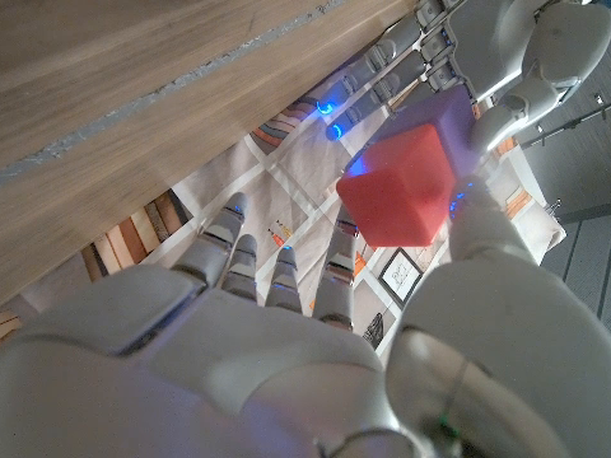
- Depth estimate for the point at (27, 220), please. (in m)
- That's 0.300 meters.
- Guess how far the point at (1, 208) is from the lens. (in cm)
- 26.2 centimeters.
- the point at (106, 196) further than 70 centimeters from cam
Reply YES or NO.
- NO
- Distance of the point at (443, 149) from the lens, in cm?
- I'd say 15.5 centimeters.
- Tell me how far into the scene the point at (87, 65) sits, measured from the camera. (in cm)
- The point at (87, 65) sits about 20.9 centimeters away.
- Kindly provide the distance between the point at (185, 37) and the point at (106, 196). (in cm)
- My estimate is 22.2 centimeters.
